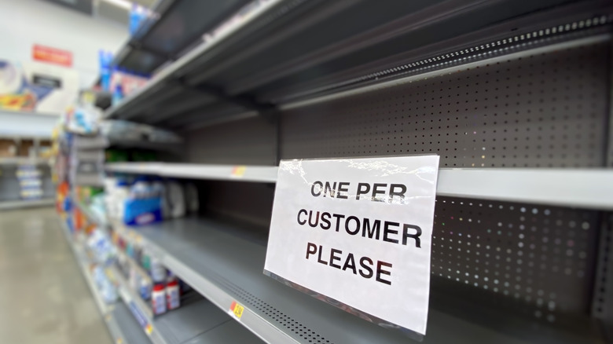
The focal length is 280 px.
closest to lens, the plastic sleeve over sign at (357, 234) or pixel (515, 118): The plastic sleeve over sign at (357, 234).
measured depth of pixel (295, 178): 534mm.
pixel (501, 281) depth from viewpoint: 587mm.
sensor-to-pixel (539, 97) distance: 550mm.
